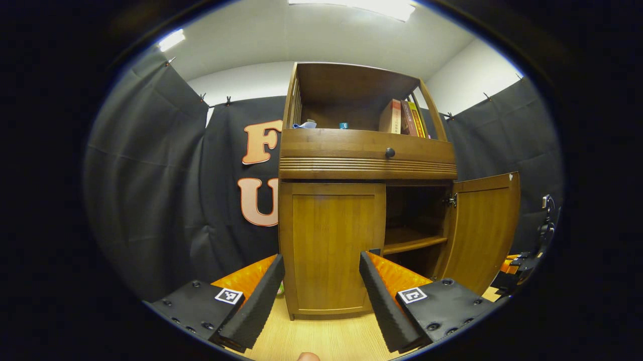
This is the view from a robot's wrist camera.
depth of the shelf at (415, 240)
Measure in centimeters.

I'd estimate 46.9 centimeters.

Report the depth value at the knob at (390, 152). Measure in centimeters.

It's roughly 38.7 centimeters from the lens.

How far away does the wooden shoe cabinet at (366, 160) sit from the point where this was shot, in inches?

That's 15.8 inches.

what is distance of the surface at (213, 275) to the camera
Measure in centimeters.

I'd say 68.2 centimeters.

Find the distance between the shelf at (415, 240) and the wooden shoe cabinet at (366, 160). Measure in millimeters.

Approximately 381 millimeters.

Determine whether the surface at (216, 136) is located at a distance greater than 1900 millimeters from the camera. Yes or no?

No.

